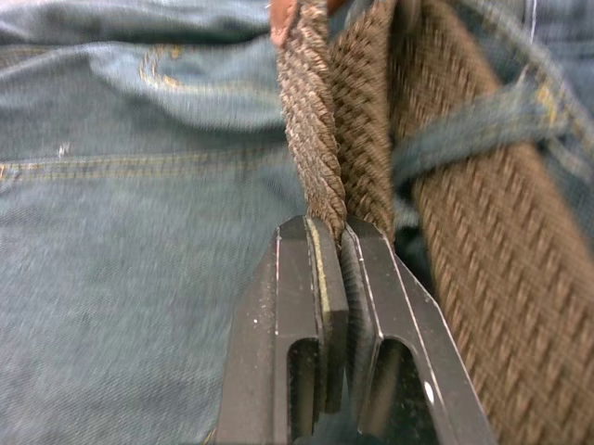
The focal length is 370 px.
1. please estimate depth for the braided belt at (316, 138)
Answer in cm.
8.4
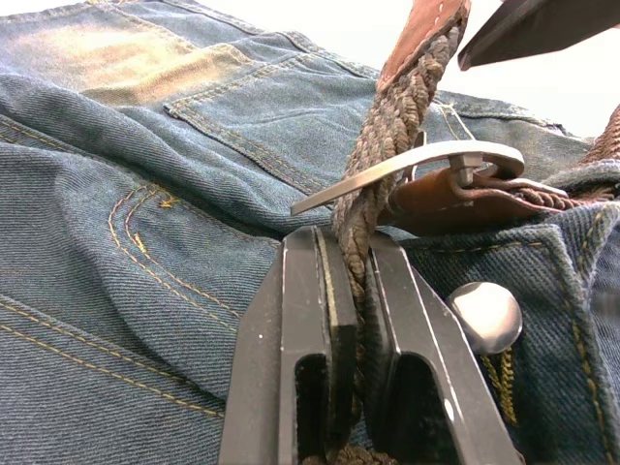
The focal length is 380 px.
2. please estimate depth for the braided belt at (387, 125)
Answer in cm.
7.9
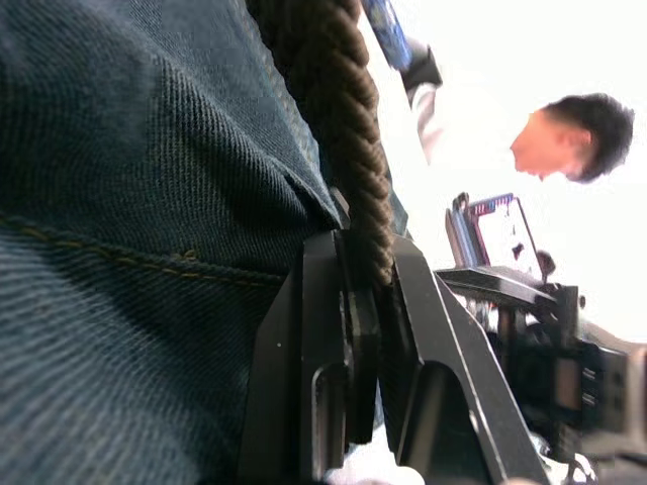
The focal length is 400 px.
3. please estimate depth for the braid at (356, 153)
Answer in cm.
6.5
